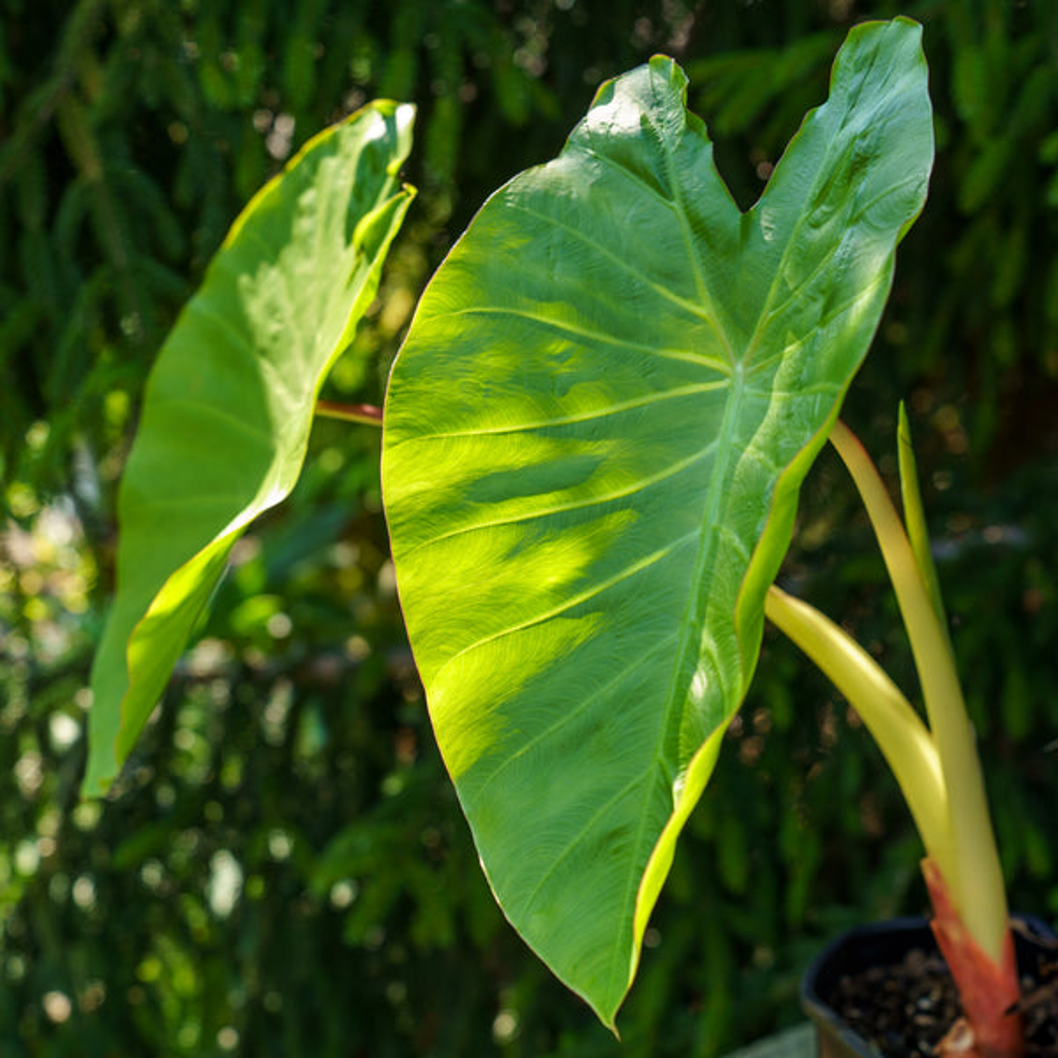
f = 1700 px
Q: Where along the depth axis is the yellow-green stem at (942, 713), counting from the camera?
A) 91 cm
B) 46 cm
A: A) 91 cm
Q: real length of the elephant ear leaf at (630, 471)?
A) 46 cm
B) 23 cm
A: A) 46 cm
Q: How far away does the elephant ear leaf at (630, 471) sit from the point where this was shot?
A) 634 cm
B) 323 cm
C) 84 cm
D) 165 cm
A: C) 84 cm
